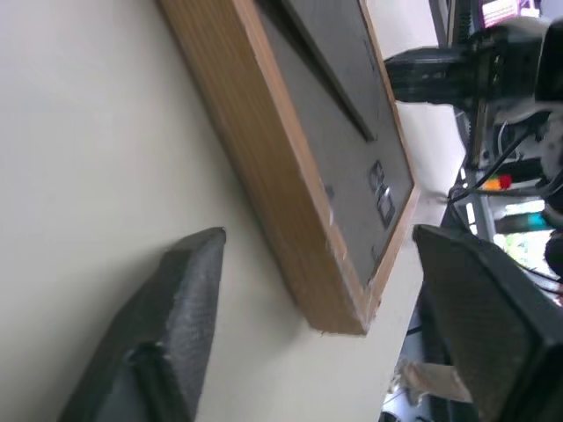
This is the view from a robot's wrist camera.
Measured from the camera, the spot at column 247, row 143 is 101 mm away.
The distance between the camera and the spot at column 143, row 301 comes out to 65 mm.
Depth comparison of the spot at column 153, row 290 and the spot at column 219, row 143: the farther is the spot at column 219, row 143.
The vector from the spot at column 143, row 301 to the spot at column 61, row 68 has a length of 56 mm.
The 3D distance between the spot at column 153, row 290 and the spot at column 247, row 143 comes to 51 mm.
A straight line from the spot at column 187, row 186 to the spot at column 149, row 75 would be 32 mm long.
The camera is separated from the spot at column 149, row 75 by 94 mm.
